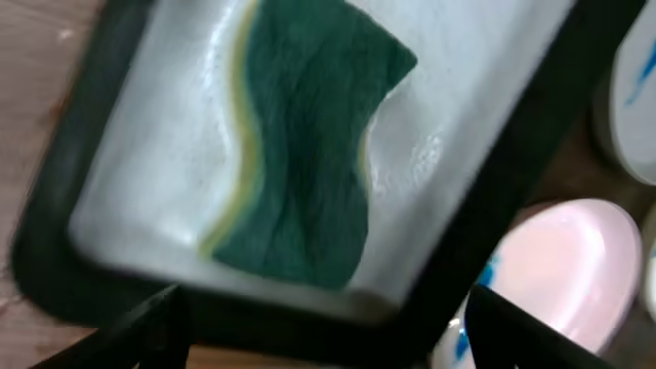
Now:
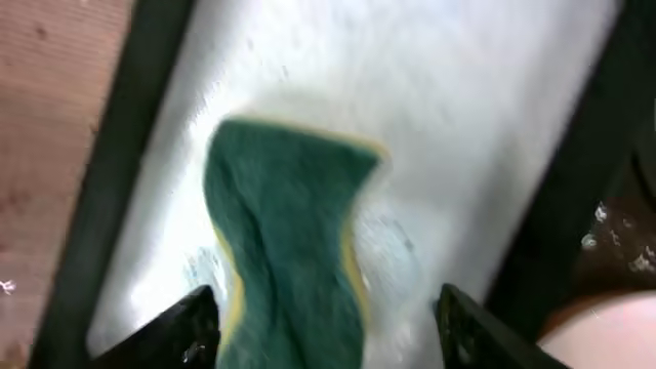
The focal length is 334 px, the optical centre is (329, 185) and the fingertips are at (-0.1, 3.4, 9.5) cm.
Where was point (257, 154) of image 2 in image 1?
[312, 22]
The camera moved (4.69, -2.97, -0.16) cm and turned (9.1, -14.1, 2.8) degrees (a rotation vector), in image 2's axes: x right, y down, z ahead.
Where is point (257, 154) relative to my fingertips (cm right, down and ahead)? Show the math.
Match in image 1: (312, 22)
Lens distortion: small
With the camera's turn undone = (312, 22) rotated by (-9.1, 14.1, -2.8) degrees = (387, 81)
Parallax in x = 387 - 257 = 130 px
Pixels from centre = 387 - 329 = 58 px
Depth = (focal length * move right - pixels from centre * move ahead) / parallax = (334 * 4.69 - 58 * (-0.16)) / 130 = (1566.46 - (-9.28)) / 130 = 1575.74 / 130 = 12.1 cm
Right of the camera = (x - centre x) * depth / focal length = (257 - 329) * 12.1 / 334 = -2.6 cm
Down from the camera = (y - centre y) * depth / focal length = (154 - 185) * 12.1 / 334 = -1.1 cm
From the fingertips = (right, down, depth) - fingertips = (-2.6, -1.1, 12.1) - (-0.1, 3.4, 9.5) = (-2.5, -4.5, 2.6) cm
Between the fingers? no
